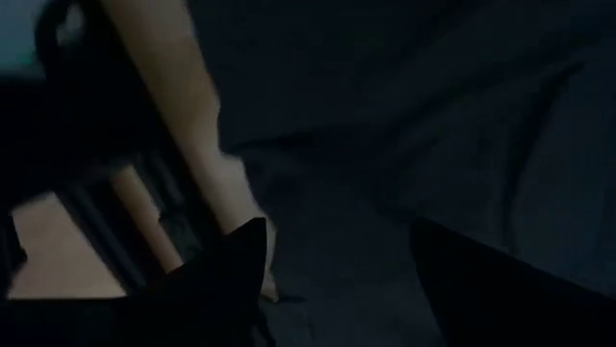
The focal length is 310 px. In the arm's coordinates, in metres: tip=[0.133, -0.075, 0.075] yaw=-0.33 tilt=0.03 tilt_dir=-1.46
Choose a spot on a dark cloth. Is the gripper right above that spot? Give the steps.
Dark cloth: at (462, 125)
Spot straight below the gripper: (328, 171)
Gap right in the picture ≈ 0.064 m
Gap up in the picture ≈ 0.025 m
Picture right, in the arm's axes = (cos(yaw), sin(yaw)) = (cos(-0.33), sin(-0.33)) = (0.946, -0.324)
Picture up, in the arm's axes = (-sin(yaw), cos(yaw)) = (0.324, 0.946)
Move = gap right · picture right + gap up · picture up = 0.064 · (0.946, -0.324) + 0.025 · (0.324, 0.946) = (0.069, 0.003) m
Target = tip + move = (0.133, -0.075) + (0.069, 0.003) = (0.202, -0.072) m
Length of the move = √(0.069² + 0.003²) = 0.069 m
Lined up (within 0.02 m)? 0.069 ≥ 0.02, so no
